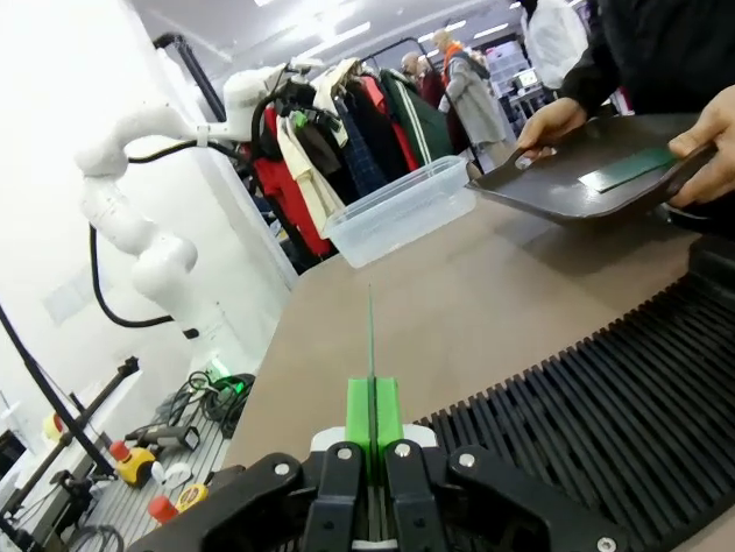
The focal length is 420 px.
Q1. Depth of the spot at (562, 473) from the viewer? Round it. Reply in plain English.
A1. The picture puts the spot at (562, 473) at a depth of 20 cm.

Q2. How far away from the viewer does the spot at (410, 327) sit? Round it. Reply in plain English.
A2. The distance from the camera to the spot at (410, 327) is 52 cm.

Q3. Please report the distance between the lens and the rack at (600, 440). Round it. Reply in plain English.
A3. Relative to the camera, the rack at (600, 440) sits at a depth of 21 cm.

Q4. Need depth of the spot at (207, 347) from the camera. Round it. Reply in plain English.
A4. The camera sees the spot at (207, 347) at a depth of 96 cm.

